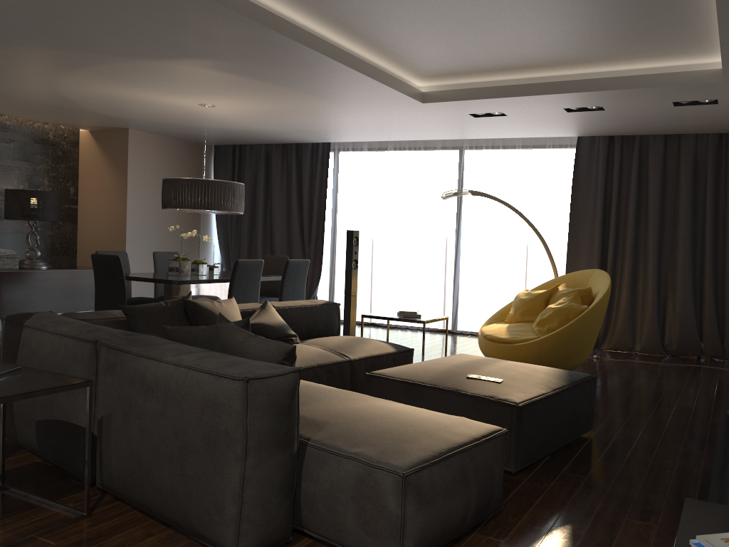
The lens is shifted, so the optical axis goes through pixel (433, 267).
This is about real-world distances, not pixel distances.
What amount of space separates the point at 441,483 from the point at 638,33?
3.44 m

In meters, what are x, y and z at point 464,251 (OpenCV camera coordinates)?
(0.41, -0.21, 8.29)

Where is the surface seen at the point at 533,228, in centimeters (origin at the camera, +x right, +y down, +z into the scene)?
(109, -42, 681)

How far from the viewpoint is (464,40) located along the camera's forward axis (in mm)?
4642

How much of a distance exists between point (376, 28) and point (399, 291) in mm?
4679

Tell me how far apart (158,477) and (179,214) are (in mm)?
7143

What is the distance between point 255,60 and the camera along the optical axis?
471 cm

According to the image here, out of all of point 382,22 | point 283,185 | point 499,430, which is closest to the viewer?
point 499,430

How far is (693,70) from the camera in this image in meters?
4.99

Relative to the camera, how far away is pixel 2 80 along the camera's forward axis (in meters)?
5.72

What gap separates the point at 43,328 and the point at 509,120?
4711 mm

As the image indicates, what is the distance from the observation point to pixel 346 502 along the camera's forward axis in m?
2.27

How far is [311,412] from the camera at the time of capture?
106 inches

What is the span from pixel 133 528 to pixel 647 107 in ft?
16.8

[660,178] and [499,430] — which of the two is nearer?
[499,430]

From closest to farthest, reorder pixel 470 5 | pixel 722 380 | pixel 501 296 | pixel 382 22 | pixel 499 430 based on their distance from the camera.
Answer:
1. pixel 499 430
2. pixel 470 5
3. pixel 382 22
4. pixel 722 380
5. pixel 501 296

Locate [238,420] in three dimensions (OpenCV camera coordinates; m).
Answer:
(-0.68, 0.54, 2.19)

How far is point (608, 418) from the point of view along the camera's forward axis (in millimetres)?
4412

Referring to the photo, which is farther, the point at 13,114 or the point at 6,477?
the point at 13,114

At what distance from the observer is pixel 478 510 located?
2507 millimetres

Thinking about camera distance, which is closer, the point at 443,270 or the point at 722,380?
the point at 722,380

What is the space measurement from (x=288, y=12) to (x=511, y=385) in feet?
9.36

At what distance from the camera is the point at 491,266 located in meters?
8.14
